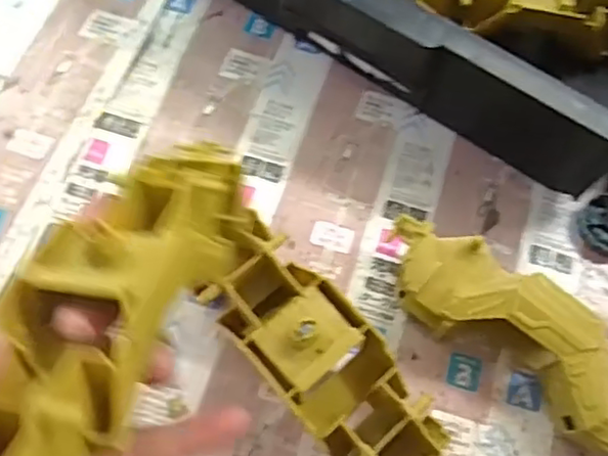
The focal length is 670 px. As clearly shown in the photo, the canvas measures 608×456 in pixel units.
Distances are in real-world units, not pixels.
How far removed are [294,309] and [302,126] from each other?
0.473ft

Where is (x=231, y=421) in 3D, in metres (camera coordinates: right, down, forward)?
(-0.029, 0.078, 0.275)

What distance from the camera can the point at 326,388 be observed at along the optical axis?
0.357 metres

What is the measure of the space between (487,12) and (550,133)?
92 mm

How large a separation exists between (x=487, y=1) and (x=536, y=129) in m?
0.092

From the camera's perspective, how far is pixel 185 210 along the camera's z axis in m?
0.286

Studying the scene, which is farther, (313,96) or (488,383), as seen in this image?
(313,96)

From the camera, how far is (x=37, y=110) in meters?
0.441

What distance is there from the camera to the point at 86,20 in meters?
0.466

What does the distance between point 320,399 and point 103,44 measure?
277 mm

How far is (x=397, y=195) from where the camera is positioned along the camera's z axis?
16.72 inches

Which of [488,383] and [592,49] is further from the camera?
[592,49]

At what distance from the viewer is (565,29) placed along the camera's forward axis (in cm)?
42.2

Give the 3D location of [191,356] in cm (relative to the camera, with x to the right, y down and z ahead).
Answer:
(-6.2, 7.2, 38.4)

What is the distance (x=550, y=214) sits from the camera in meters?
0.421

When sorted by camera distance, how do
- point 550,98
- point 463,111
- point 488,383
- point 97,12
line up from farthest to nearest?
point 97,12 → point 463,111 → point 488,383 → point 550,98

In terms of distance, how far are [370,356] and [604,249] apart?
167mm

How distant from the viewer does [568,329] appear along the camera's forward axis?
33.4 centimetres

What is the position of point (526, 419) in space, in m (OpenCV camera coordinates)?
(0.124, 0.107, 0.370)

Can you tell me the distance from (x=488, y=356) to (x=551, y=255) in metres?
0.077

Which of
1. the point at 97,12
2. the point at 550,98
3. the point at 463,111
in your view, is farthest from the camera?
the point at 97,12

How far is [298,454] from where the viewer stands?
1.188 feet

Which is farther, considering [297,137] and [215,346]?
[297,137]
